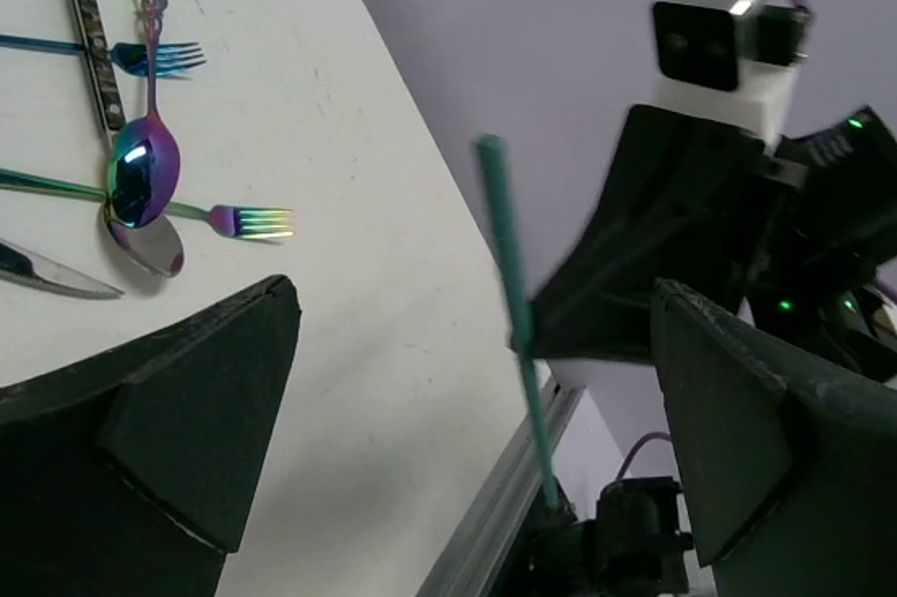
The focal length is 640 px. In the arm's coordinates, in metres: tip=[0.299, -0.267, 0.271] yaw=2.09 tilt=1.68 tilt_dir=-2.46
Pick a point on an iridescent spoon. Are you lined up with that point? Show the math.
Iridescent spoon: pixel (143, 171)
Going straight down, the gripper lands: left of the image
Error right in the image ≈ -0.027 m, ignoring height (the point only appears right of the landing spot because of the viewpoint)
Error up in the image ≈ 0.199 m
Image right, in the arm's axes = (cos(yaw), sin(yaw)) = (cos(2.09), sin(2.09)) = (-0.496, 0.868)
Image up, in the arm's axes = (-sin(yaw), cos(yaw)) = (-0.868, -0.496)
Move = error right × image right + error up × image up = -0.027 × (-0.496, 0.868) + 0.199 × (-0.868, -0.496) = (-0.159, -0.122) m
New position = tip + move = (0.299, -0.267) + (-0.159, -0.122) = (0.140, -0.389) m
Distance to move = √((-0.159)² + (-0.122)²) = 0.200 m
Lined up (within 0.02 m)? 0.200 ≥ 0.02, so no
